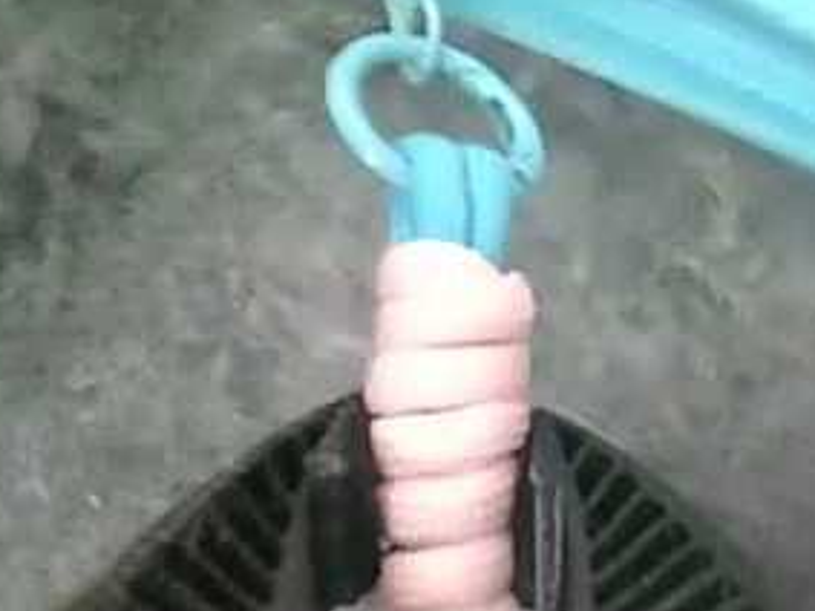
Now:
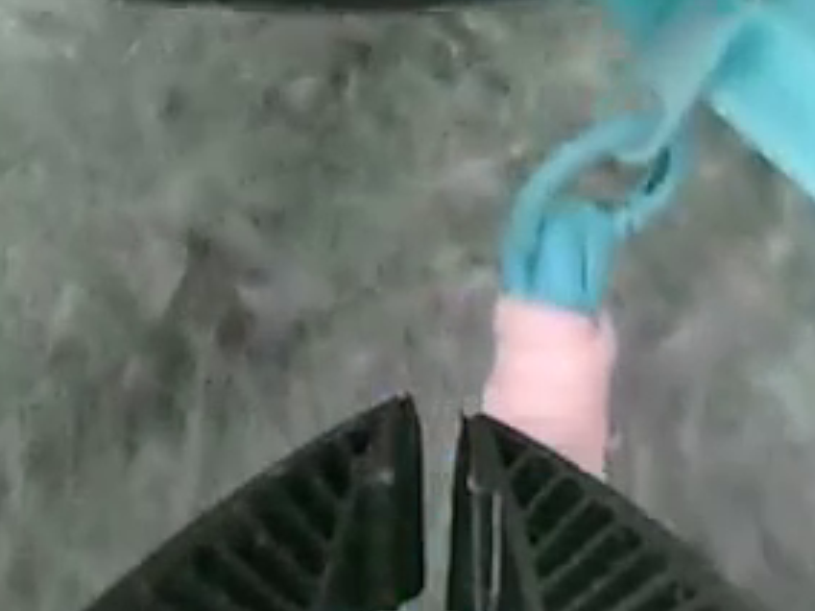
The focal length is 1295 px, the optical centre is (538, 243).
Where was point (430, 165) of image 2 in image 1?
[237, 31]
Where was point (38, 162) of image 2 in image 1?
out of view
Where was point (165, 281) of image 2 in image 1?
[23, 132]
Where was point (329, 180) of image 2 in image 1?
[154, 47]
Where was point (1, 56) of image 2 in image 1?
out of view
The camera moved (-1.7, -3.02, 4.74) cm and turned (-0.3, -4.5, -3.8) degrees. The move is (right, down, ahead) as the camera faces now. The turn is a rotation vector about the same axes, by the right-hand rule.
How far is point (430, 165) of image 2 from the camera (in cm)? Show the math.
Match in image 1: (237, 31)
Lens distortion: small
Without the rotation = (237, 31) rotated by (0.3, 4.5, 3.8) degrees = (357, 11)
Shift in y = 11 - 165 = -154 px
Pixels from centre = 11 - 243 = -232 px
Depth = (focal length · move down - pixels from centre · move ahead) / shift = (1295 · (-3.02) - (-232) · 4.74) / (-154) = (-3910.9 - (-1099.68)) / (-154) = -2811.22 / (-154) = 18.3 cm
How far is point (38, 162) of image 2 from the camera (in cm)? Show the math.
Match in image 1: out of view, so can't triangulate
Estimated depth ≈ 17.8 cm
